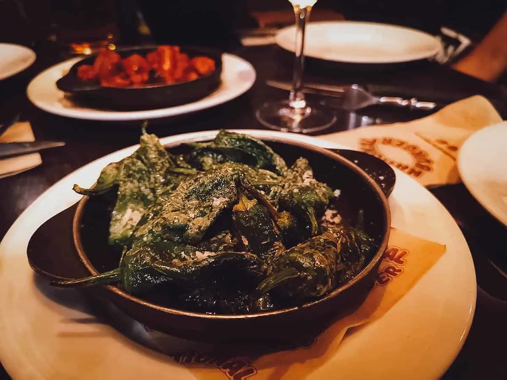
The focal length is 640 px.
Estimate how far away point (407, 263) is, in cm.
36.7
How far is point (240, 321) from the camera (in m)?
0.311
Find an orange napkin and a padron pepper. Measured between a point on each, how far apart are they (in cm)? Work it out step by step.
Orange napkin: at (423, 139), depth ≈ 51.0 cm
Padron pepper: at (162, 268), depth ≈ 32.7 cm
Difference in the image plane ≈ 19.9 cm
Depth difference = 51.0 − 32.7 = 18.3 cm
Total distance = √(difference in the image plane² + depth difference²) = √(19.9² + 18.3²) = 27.0 cm
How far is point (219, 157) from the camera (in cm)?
40.9
